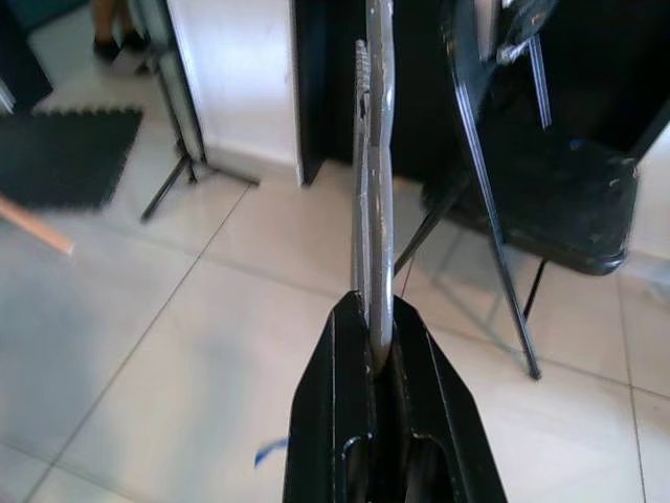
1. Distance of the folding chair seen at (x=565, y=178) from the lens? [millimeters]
844 mm
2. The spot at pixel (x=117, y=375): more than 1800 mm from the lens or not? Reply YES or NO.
NO
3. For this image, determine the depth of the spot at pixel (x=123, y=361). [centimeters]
89.6 cm
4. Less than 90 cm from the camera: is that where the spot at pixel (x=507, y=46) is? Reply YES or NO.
YES
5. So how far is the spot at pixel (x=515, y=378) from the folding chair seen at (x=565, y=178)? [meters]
0.442 m
